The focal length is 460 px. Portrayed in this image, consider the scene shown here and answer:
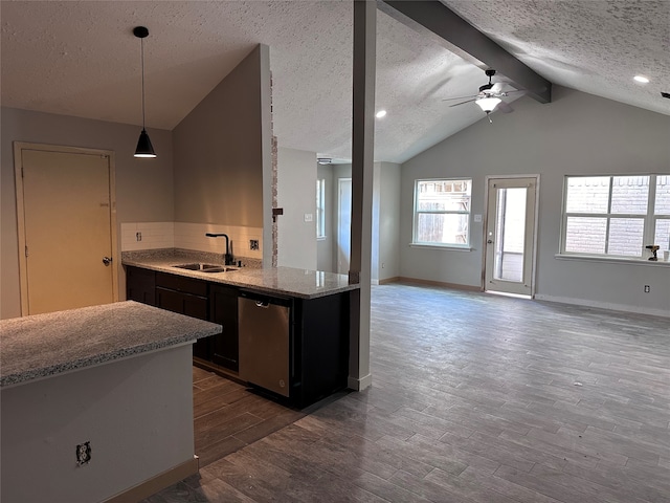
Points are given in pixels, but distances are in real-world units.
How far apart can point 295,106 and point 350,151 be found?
6.77 ft

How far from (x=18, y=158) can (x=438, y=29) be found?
396cm

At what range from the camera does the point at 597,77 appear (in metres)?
5.22

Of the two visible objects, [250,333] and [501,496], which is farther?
[250,333]

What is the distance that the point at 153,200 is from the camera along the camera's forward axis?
202 inches

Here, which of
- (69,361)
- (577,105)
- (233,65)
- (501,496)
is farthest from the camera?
(577,105)

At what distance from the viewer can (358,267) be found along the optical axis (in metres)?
3.58

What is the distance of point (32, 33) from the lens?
3.29 metres

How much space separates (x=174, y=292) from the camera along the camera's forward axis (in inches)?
168

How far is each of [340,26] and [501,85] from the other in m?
2.77

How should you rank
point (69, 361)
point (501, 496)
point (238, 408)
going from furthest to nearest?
point (238, 408) → point (501, 496) → point (69, 361)

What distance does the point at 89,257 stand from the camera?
15.6 feet

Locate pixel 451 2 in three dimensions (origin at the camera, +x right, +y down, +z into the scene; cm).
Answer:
(101, -215, 400)

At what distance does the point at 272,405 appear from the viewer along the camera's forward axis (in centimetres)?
341

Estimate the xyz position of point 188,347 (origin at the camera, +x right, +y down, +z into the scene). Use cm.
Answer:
(-75, 49, 237)

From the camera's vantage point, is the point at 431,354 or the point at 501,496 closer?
the point at 501,496

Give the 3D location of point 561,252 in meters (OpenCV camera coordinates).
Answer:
(3.46, 0.01, 7.05)

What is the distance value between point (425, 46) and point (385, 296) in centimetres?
388

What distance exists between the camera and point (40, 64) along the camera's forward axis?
3.67 metres

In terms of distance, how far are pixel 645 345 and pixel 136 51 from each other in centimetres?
568

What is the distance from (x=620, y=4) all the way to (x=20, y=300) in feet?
17.5

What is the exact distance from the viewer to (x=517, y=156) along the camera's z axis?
289 inches

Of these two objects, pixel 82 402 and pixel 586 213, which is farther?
pixel 586 213
